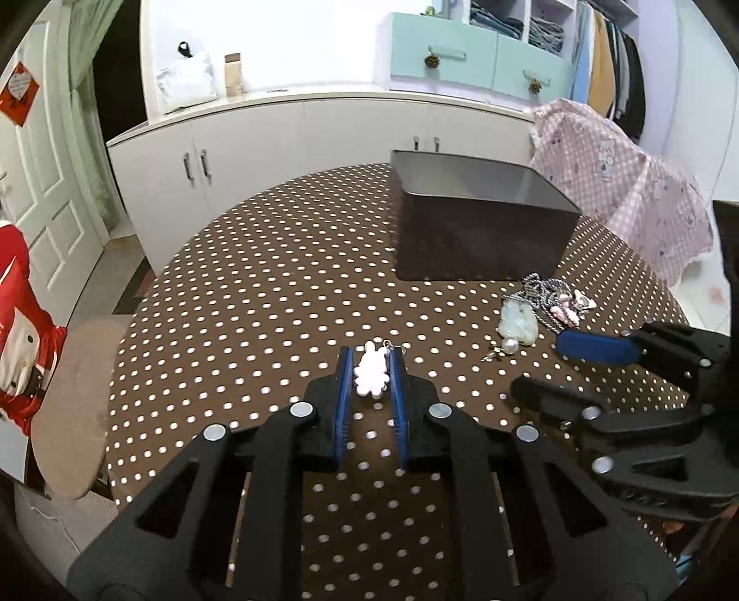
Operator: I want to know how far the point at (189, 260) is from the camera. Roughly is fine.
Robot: 21 centimeters.
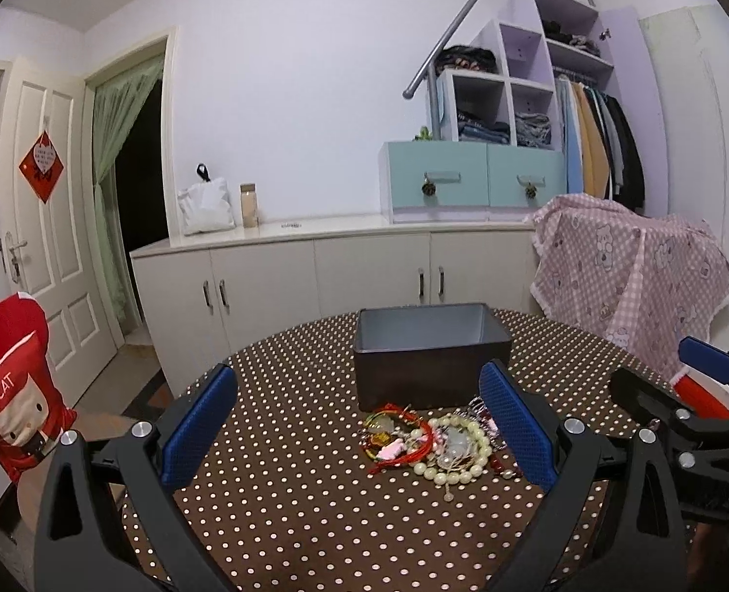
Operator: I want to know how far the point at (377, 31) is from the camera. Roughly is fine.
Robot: 103 centimeters.
